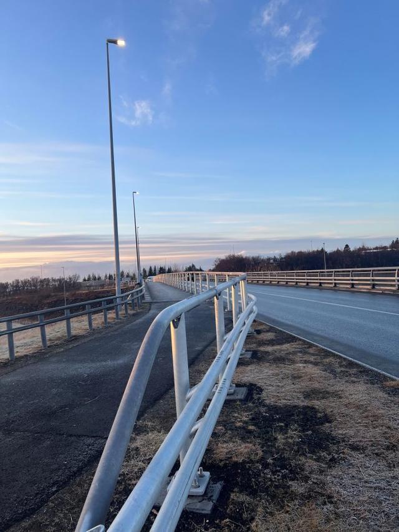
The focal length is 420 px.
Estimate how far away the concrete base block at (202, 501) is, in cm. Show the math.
Opposite edges: (211, 480), (199, 514)
Real span ≈ 25.3 cm
Span in pixels = √((211 − 199)² + (514 − 480)²) = 36 px
Depth = focal length × real span / span in pixels = 420 × 25.3 / 36 = 295.2 cm
